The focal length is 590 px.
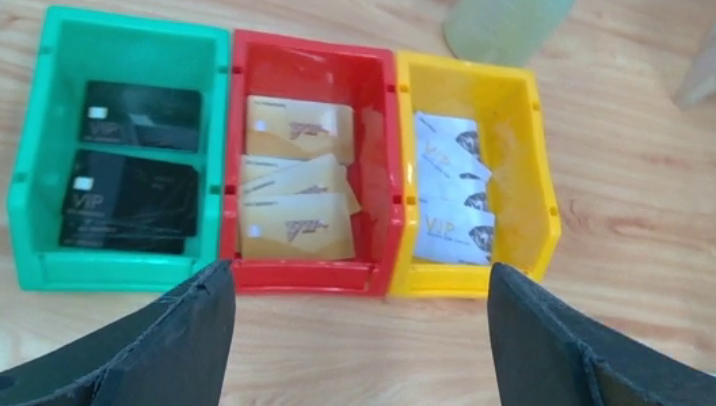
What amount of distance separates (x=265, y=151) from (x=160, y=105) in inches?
3.48

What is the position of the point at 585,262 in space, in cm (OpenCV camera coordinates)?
(20.0, 5.3, 51.3)

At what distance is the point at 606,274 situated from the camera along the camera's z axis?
1.689 ft

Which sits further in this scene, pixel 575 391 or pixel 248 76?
pixel 248 76

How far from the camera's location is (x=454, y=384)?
0.446 metres

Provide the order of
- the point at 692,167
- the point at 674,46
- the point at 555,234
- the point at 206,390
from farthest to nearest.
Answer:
the point at 674,46 → the point at 692,167 → the point at 555,234 → the point at 206,390

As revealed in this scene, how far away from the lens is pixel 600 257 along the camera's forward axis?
1.707 ft

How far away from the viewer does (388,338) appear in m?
0.446

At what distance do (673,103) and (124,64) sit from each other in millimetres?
535

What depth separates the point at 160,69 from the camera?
44.4 centimetres

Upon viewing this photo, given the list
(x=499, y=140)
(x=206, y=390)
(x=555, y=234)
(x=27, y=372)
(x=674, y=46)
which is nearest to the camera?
(x=27, y=372)

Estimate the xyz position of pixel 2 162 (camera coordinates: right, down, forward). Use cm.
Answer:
(-25.5, -2.9, 42.0)

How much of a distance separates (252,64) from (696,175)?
0.450 meters

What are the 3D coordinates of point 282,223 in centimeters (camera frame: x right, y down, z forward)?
(-5.7, 1.6, 44.8)

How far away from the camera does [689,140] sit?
1.961 feet

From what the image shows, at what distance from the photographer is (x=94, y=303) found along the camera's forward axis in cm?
40.2

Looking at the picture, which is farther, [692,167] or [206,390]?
[692,167]

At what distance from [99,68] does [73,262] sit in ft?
0.510

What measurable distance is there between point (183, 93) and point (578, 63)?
0.390 metres

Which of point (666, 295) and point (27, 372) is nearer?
point (27, 372)

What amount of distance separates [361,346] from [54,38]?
0.297 m

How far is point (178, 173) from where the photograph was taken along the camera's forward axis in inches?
17.51

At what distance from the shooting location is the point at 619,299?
1.673 feet
